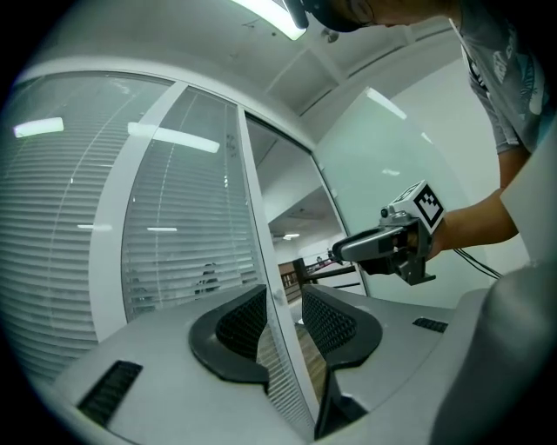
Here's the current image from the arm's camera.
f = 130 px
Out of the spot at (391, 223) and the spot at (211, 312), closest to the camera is the spot at (211, 312).
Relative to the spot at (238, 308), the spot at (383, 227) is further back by 12.2 centimeters.
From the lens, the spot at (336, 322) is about 6.5 centimeters away.
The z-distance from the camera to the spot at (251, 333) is 8.4 centimeters.
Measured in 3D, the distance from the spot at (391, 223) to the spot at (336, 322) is 19.8 centimeters.
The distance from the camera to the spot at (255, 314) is 9.3 centimeters.
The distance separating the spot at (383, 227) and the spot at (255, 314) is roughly 23.5 centimeters.
